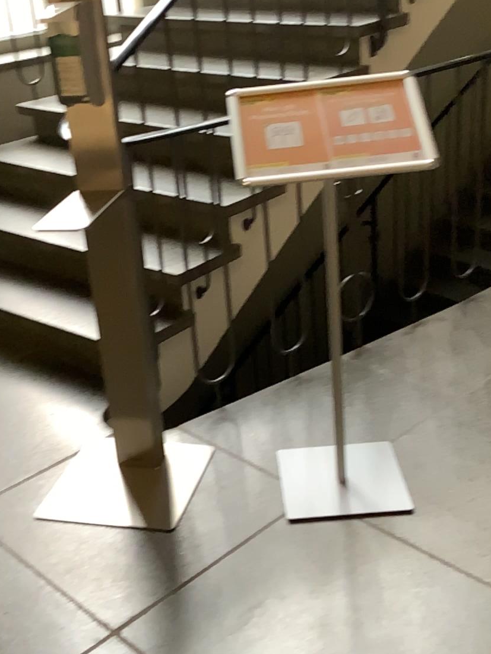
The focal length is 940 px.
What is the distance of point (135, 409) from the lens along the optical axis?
8.58ft

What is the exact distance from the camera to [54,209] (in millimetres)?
3909

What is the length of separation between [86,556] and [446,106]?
2.03 meters

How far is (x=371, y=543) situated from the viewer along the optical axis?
237cm

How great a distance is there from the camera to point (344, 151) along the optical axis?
84.7 inches

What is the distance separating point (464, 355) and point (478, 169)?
0.81 m

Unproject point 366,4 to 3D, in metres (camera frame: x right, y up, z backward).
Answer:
(0.51, 1.35, -3.90)

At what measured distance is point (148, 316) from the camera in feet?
9.61

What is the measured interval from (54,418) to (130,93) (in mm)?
1816

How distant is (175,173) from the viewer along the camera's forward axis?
12.2ft

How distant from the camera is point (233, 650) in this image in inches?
81.1

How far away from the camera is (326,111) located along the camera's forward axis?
220cm

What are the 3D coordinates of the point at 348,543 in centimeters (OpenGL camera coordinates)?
(26, -54, -238)

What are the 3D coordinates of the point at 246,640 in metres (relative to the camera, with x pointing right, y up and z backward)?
(0.00, -0.68, -2.08)

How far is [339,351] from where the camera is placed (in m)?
3.27

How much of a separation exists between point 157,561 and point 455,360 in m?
1.35
